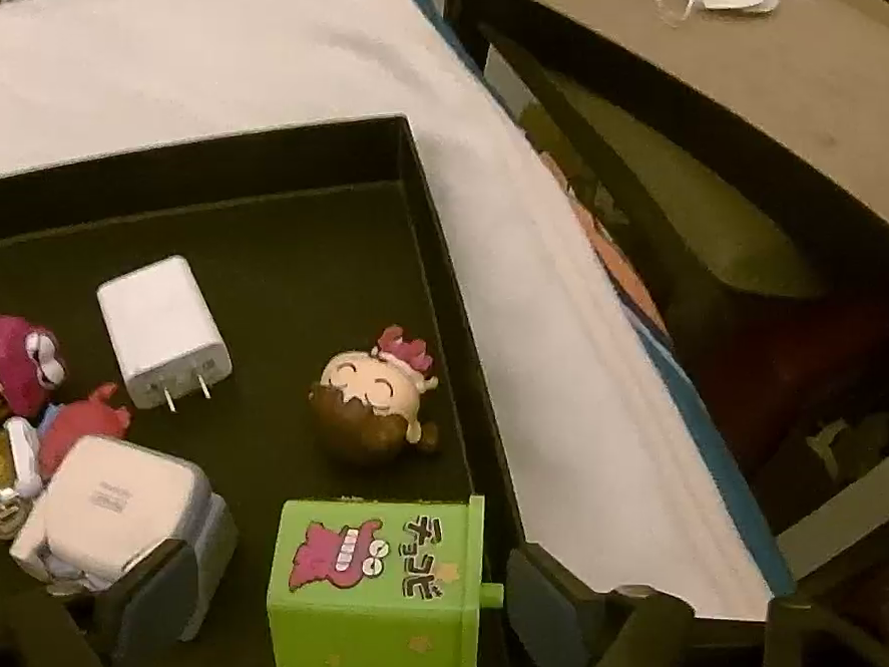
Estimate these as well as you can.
Prompt: Is the white charger narrow enough for the robot's fingers, which open to 20 millimeters?
[A] No
[B] Yes
Response: [A]

Prompt: Direction in the image for moving the black tray at (310,236) to the brown-haired figurine? Pick up or down.
[A] up
[B] down
Response: [B]

Prompt: Horizontally in the image, is the brown-haired figurine on the left or the right of the pink doll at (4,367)?
[A] right
[B] left
Response: [A]

Prompt: The pink doll is the destination. Which way should the white charger be pushed: left or right?
[A] left
[B] right
Response: [A]

Prompt: From the camera's view, does the white charger sit to the right or to the left of the black tray at (310,236)?
[A] left
[B] right
Response: [A]

